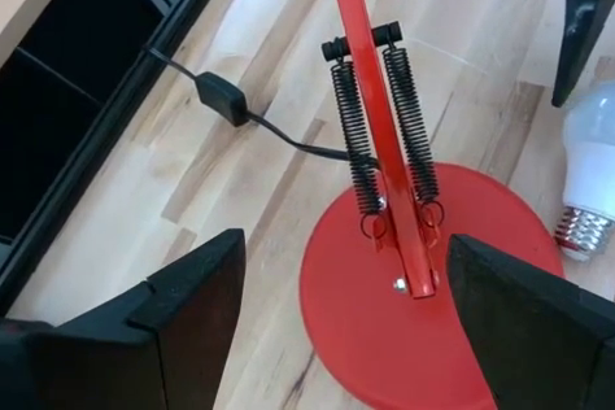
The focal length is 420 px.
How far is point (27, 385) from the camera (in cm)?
3.6
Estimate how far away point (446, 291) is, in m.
0.22
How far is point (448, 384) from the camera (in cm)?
20.4
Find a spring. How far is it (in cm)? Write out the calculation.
Position in the image: (350, 112)
Edge pixels: (340, 60), (371, 215)
Apparent size = sqrt((371 - 340)^2 + (215 - 60)^2) = 158 px
Real size ≈ 6.5 cm
Depth = focal length * real size / apparent size = 420 * 6.5 / 158 = 17.3 cm
